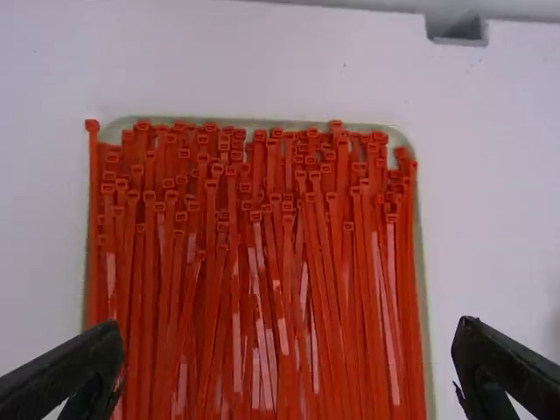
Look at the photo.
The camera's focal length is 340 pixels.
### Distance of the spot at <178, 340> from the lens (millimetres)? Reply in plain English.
244 millimetres, roughly.

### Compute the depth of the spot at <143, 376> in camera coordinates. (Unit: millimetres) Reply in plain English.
Close to 237 millimetres.

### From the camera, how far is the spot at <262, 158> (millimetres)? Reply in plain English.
I'd estimate 275 millimetres.

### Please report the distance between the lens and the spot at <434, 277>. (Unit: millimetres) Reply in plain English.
The camera is 292 millimetres from the spot at <434, 277>.

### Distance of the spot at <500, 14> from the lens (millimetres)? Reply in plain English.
Roughly 355 millimetres from the viewpoint.

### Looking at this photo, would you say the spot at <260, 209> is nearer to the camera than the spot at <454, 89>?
yes

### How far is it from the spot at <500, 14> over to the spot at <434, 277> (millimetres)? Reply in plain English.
288 millimetres or so.

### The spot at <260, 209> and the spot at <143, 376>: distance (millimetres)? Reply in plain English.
Approximately 145 millimetres.

